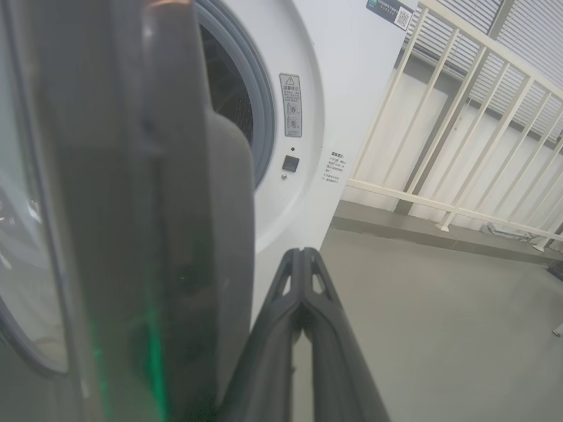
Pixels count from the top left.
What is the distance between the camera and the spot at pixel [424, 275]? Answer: 4.2 feet
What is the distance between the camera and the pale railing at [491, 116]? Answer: 5.0 feet
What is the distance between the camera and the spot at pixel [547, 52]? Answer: 4.9 feet
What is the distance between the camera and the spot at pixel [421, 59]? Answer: 4.4 feet
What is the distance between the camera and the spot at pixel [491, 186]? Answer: 5.6 feet
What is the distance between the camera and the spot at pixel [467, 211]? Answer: 5.6 feet
